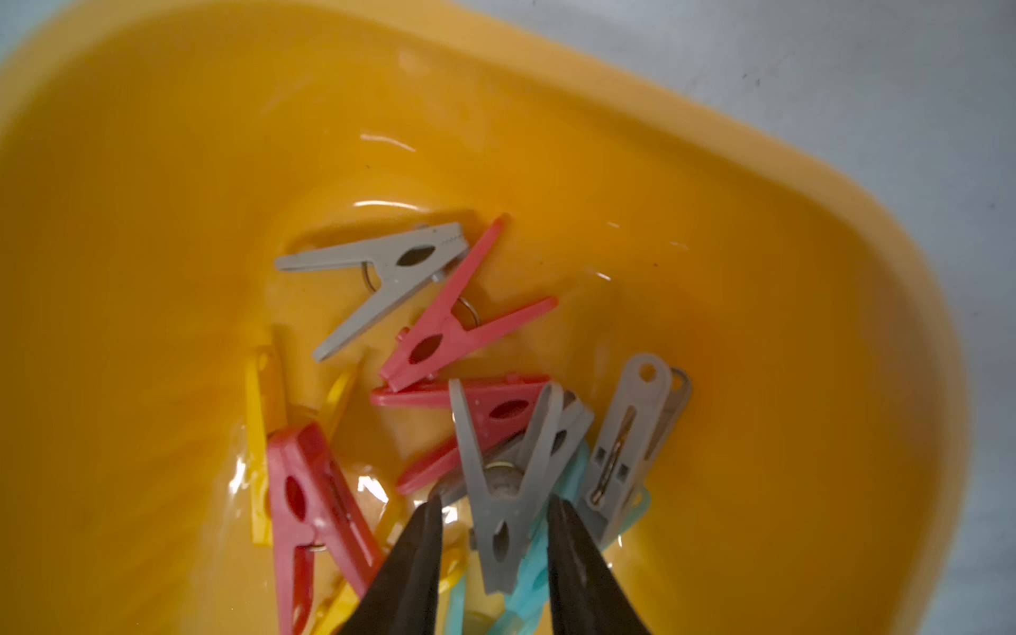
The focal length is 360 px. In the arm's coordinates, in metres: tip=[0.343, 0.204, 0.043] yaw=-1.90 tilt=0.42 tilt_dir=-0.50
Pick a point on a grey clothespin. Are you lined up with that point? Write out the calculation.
Grey clothespin: at (513, 466)
Spot straight below the gripper: (499, 520)
Gap right in the image ≈ 0.005 m
Gap up in the image ≈ 0.011 m
Image right, in the arm's axes = (cos(yaw), sin(yaw)) = (cos(-1.90), sin(-1.90)) = (-0.323, -0.946)
Image up, in the arm's axes = (-sin(yaw), cos(yaw)) = (0.946, -0.323)
Move = gap right * image right + gap up * image up = 0.005 * (-0.323, -0.946) + 0.011 * (0.946, -0.323) = (0.009, -0.008) m
Target = tip + move = (0.343, 0.204) + (0.009, -0.008) = (0.352, 0.196) m
Distance to move = sqrt(0.009^2 + (-0.008)^2) = 0.012 m
Lined up (within 0.02 m)? 0.012 < 0.02, so yes
